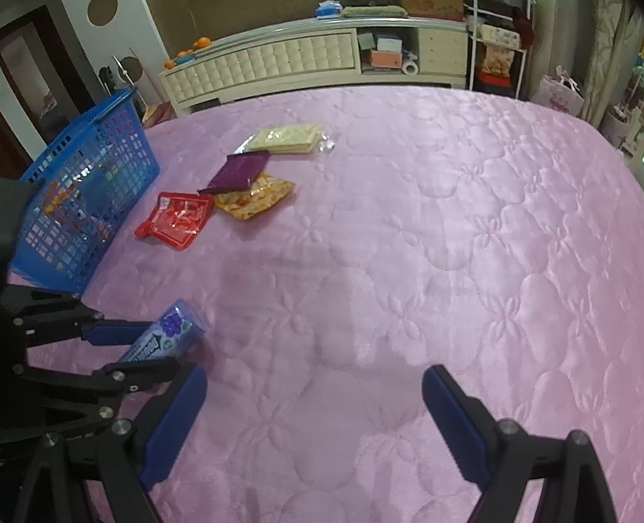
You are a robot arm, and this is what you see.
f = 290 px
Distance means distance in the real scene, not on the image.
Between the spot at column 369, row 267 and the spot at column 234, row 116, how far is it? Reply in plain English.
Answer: Around 32.8 cm, point to point.
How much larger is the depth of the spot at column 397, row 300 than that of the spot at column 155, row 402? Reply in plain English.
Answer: Something like 9.8 cm.
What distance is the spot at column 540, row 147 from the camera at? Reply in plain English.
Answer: The depth is 25.5 cm.
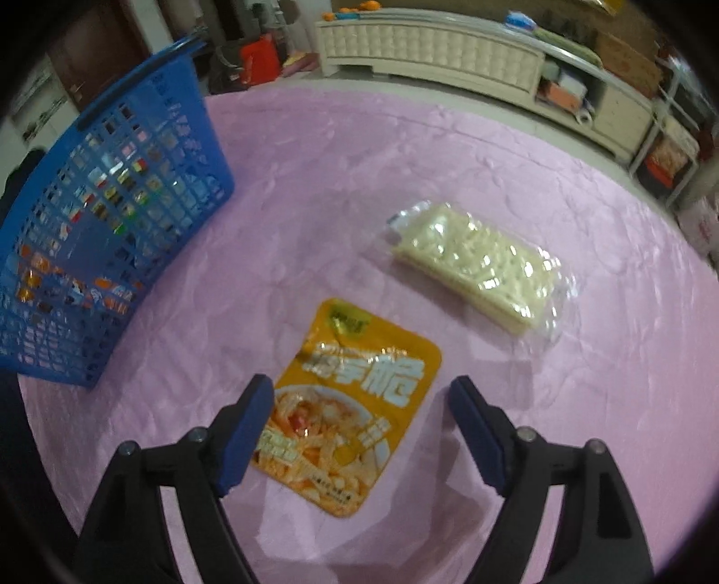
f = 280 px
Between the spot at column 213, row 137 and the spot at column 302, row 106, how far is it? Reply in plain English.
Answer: Around 13.7 cm, point to point.
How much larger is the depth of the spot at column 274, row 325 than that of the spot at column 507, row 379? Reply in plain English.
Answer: Something like 2.4 cm.
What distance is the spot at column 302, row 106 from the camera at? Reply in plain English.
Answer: The depth is 22.5 cm.
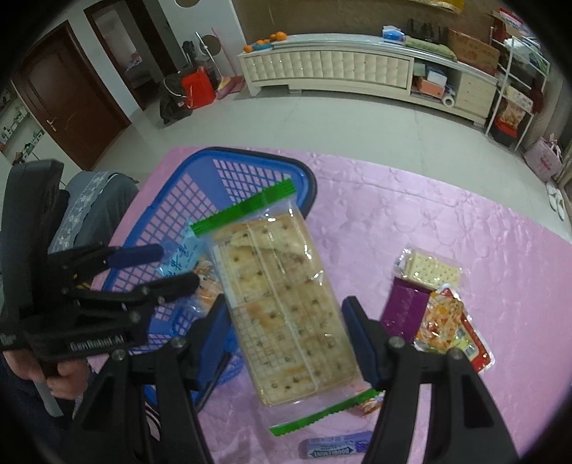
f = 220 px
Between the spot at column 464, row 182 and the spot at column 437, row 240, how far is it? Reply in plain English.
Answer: Around 84.2 cm, point to point.
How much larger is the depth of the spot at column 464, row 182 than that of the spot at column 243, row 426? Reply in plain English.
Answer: Something like 54.8 cm.
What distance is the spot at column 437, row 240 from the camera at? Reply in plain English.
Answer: The depth is 25.6 cm.
